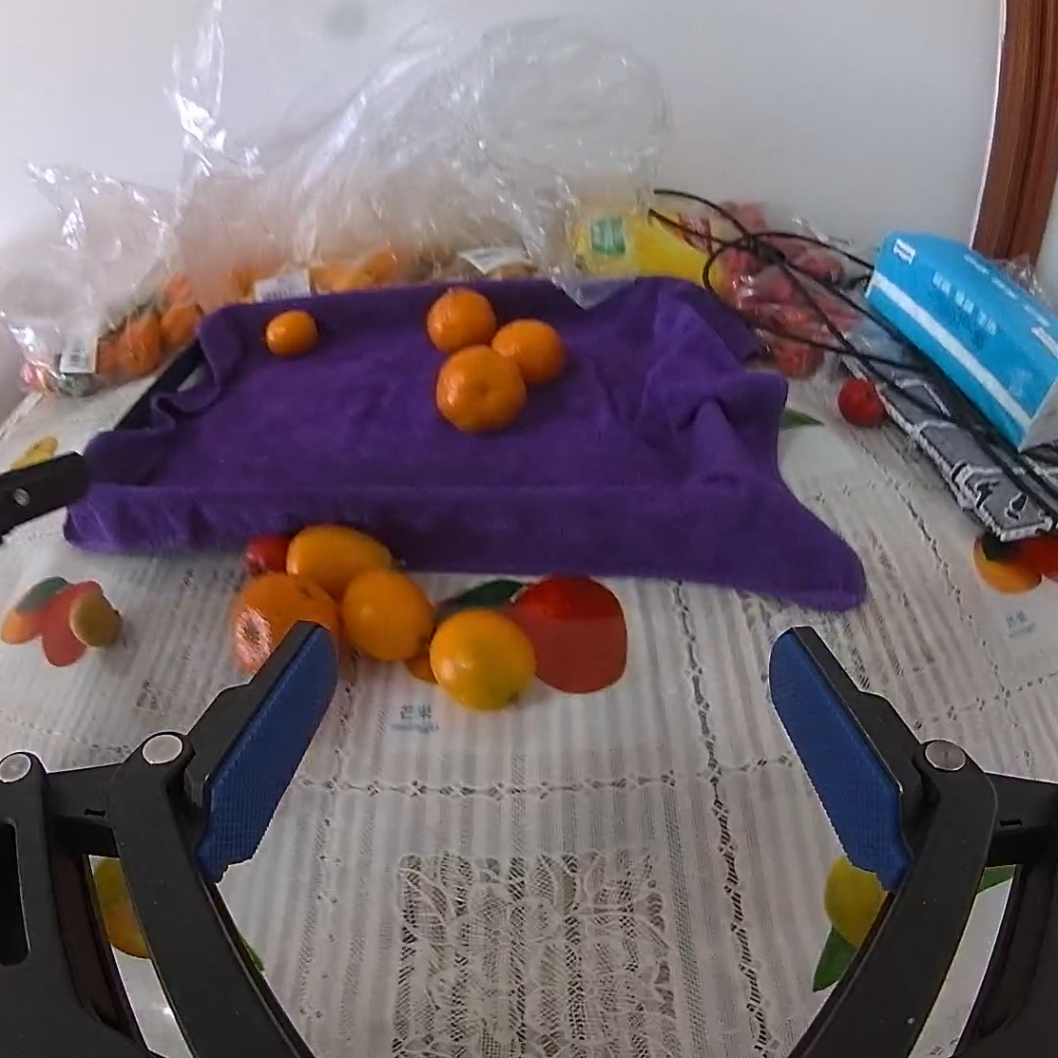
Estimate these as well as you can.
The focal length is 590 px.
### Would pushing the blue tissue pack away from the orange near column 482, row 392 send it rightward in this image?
Yes.

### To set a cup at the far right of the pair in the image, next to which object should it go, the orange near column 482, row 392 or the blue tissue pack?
The blue tissue pack.

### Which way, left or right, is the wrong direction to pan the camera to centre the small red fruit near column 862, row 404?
Left.

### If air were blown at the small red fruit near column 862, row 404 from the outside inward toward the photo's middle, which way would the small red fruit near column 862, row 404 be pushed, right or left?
Left.

